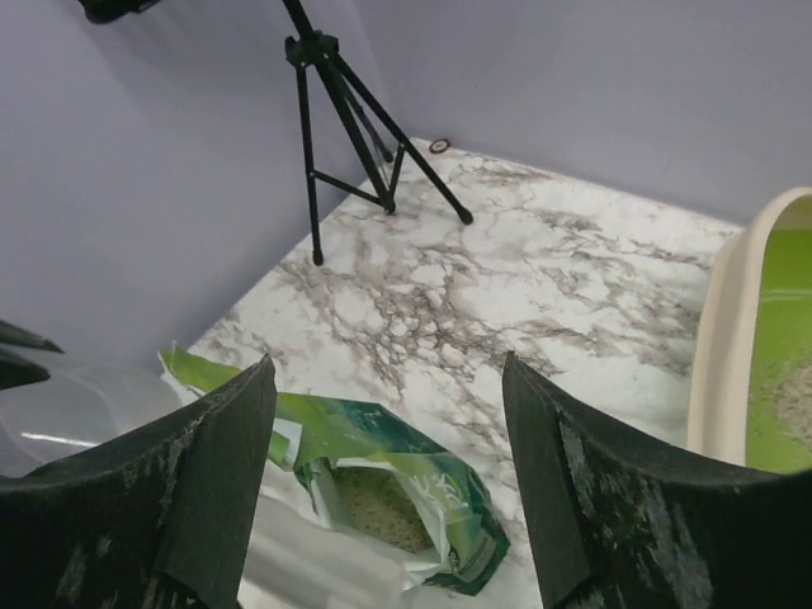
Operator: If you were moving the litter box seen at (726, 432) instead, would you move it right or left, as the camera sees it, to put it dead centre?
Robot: Left
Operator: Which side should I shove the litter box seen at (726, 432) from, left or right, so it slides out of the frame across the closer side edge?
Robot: Left
